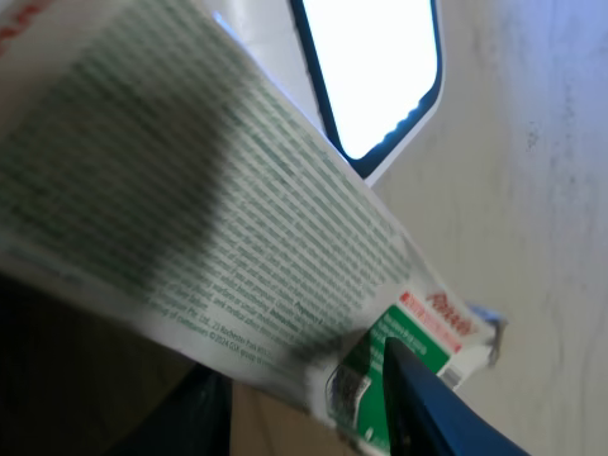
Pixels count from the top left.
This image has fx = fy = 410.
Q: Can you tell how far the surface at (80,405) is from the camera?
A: About 101 millimetres.
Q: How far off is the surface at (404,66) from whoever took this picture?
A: About 125 millimetres.
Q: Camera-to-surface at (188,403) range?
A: About 67 millimetres.
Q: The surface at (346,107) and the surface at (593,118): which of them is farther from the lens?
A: The surface at (593,118).
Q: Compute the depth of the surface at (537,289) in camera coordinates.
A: About 222 millimetres.
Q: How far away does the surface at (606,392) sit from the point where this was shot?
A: About 246 millimetres.
